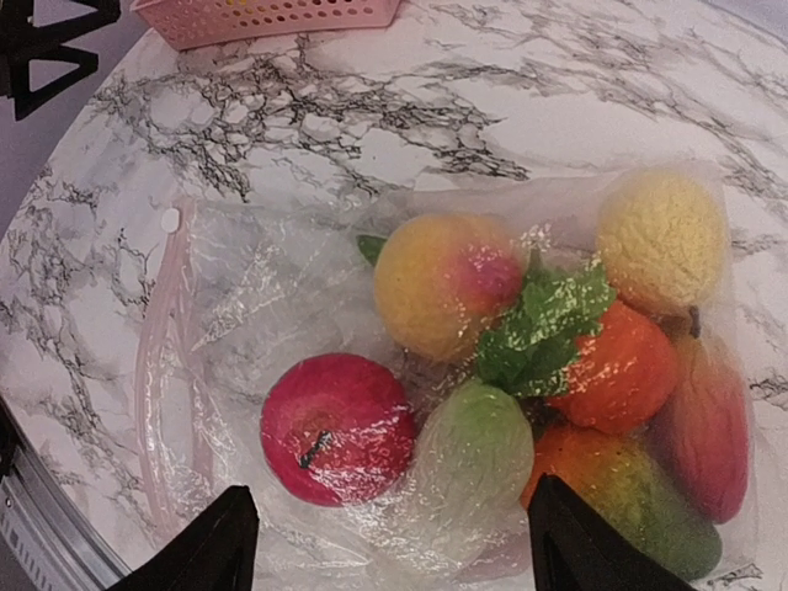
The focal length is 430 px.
Operator: If the image were cropped to keep only x >= width / 2, would the yellow fruit near (663,228) be cut out?
Robot: no
Operator: If the robot turns its camera a little to the right, does the yellow fruit near (663,228) move toward the middle of the view?
Robot: yes
Operator: For the part of the bag near (537,326) to be deleted by the crop, which half of the frame should be trimmed off, right or left?
Robot: right
